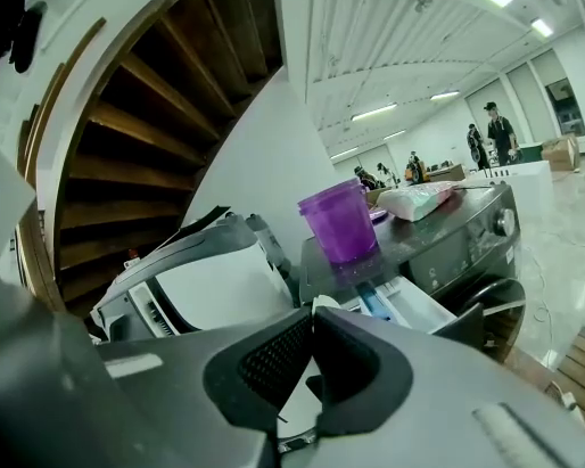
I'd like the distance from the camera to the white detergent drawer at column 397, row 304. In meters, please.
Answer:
The white detergent drawer at column 397, row 304 sits about 0.240 meters away.
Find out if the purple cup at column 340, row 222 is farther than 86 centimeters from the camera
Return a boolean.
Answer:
False
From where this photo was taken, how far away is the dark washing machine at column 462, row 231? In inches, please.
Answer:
Roughly 9.3 inches from the viewpoint.
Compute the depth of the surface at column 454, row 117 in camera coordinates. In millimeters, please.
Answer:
Around 2771 millimeters.
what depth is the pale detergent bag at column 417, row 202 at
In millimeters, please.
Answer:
Estimated at 347 millimeters.
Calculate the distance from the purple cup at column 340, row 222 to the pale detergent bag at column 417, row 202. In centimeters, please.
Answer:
20.5 centimeters
